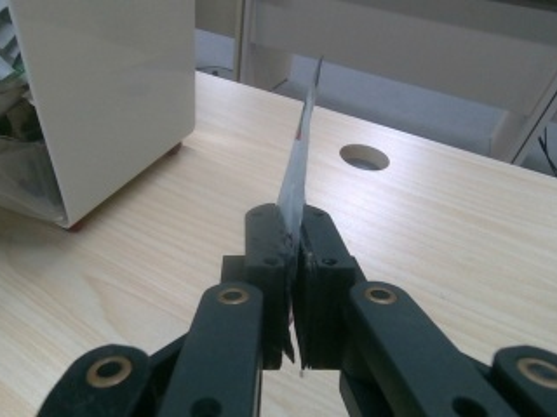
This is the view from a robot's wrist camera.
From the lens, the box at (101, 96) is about 0.220m away.
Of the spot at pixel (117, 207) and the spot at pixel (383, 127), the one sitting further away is the spot at pixel (383, 127).
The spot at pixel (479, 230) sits 0.319m from the camera.
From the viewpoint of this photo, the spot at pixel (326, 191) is 0.331m away.
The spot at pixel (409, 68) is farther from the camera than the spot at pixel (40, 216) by 1.198m.
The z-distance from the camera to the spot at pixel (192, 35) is 0.287m.
